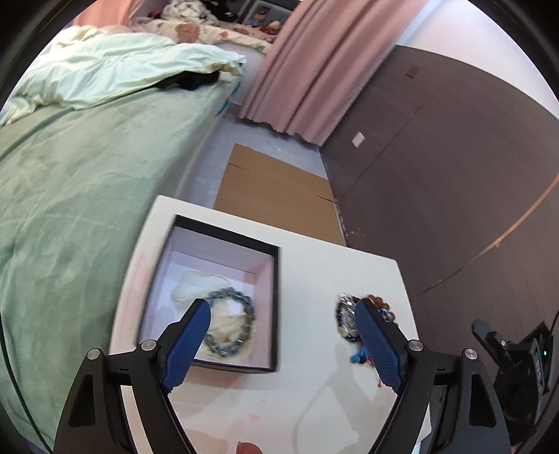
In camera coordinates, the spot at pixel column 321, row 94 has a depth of 1.234 m.
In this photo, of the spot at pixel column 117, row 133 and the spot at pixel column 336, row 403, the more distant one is the spot at pixel column 117, row 133.
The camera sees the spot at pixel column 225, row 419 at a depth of 0.141 m.
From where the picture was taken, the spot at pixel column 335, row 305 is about 0.277 m away.
